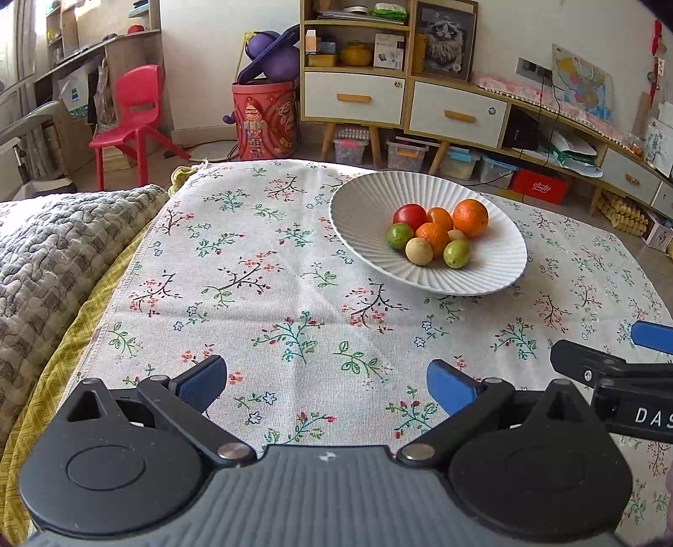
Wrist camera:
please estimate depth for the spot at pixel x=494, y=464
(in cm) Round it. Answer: Roughly 5 centimeters.
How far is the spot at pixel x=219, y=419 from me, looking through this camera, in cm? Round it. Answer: Roughly 19 centimeters.
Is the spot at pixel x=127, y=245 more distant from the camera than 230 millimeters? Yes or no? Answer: Yes.
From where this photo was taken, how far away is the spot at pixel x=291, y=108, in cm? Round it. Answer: Roughly 109 centimeters.
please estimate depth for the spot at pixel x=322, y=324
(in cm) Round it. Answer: Roughly 25 centimeters.
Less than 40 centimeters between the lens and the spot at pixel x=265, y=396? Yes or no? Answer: Yes.
